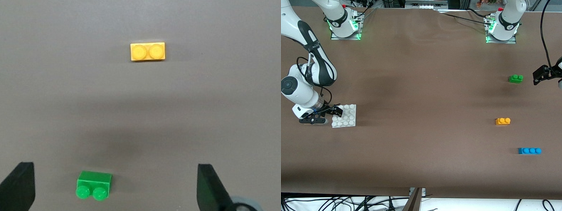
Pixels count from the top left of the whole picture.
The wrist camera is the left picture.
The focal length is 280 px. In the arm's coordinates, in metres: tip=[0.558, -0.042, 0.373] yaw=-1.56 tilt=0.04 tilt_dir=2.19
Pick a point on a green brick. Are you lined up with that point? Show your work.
Green brick: at (94, 185)
Going straight down, the gripper lands at: (136, 74)
Error right in the picture ≈ -0.083 m
Error up in the picture ≈ -0.206 m
Picture right, in the arm's axes = (cos(yaw), sin(yaw)) = (cos(-1.56), sin(-1.56)) = (0.011, -1.000)
Picture up, in the arm's axes = (-sin(yaw), cos(yaw)) = (1.000, 0.011)
Move = error right * picture right + error up * picture up = -0.083 * (0.011, -1.000) + (-0.206) * (1.000, 0.011) = (-0.207, 0.081) m
Goal = tip + move = (0.558, -0.042) + (-0.207, 0.081) = (0.351, 0.039) m
Distance to move = sqrt((-0.207)^2 + 0.081^2) = 0.222 m
Lined up (within 0.02 m)? 0.222 >= 0.02, so no
